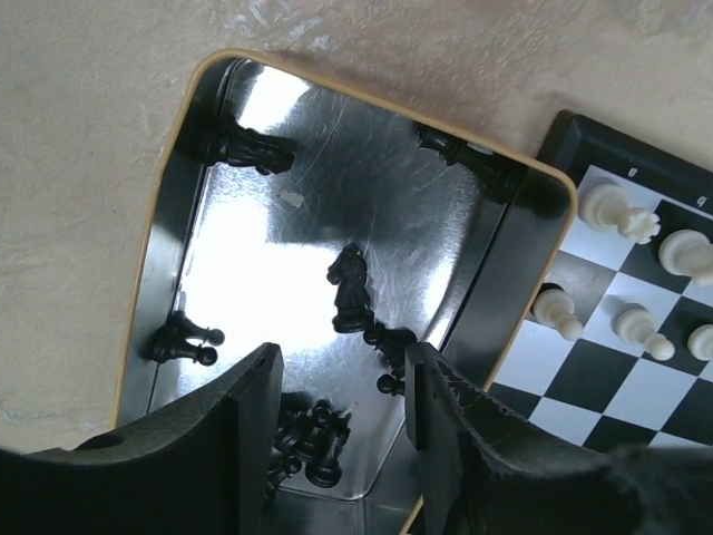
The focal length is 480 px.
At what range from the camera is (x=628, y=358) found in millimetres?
200

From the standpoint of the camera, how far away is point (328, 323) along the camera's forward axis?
0.206m

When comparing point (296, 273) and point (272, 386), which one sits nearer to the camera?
point (272, 386)

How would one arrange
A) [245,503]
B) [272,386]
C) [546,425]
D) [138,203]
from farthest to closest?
[546,425] → [138,203] → [272,386] → [245,503]

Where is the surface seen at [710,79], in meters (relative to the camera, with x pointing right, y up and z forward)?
(0.133, 0.071, 0.174)

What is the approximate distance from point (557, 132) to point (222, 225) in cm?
13.1

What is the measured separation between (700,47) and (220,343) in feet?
0.723

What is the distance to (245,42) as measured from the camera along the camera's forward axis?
0.167 metres

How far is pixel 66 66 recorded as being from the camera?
0.168 metres

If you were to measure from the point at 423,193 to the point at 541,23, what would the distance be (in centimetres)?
7.2

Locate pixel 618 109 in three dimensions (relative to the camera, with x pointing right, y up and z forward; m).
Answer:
(0.100, 0.060, 0.177)

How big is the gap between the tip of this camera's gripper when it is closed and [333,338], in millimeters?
61

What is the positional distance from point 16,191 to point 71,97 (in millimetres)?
43

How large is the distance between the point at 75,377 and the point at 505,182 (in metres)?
0.199

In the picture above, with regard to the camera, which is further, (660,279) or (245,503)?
(660,279)

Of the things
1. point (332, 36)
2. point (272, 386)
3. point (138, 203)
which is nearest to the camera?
point (272, 386)

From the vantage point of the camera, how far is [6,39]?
16.5 centimetres

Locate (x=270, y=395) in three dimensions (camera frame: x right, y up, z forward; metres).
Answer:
(-0.022, -0.033, 0.123)

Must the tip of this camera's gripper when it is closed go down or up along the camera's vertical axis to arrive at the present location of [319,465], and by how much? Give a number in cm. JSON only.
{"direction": "down", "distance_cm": 6.3}

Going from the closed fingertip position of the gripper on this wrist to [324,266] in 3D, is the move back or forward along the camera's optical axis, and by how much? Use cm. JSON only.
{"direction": "forward", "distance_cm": 4.8}

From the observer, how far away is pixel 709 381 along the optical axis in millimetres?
205

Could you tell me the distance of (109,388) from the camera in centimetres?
21.8

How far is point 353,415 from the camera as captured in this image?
0.734ft

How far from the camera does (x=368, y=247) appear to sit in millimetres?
193

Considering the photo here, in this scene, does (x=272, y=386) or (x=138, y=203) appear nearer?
(x=272, y=386)

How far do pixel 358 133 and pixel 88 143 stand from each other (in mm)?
98

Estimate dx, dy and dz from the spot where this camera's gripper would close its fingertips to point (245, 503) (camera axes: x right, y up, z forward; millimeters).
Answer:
(-21, -23, -48)
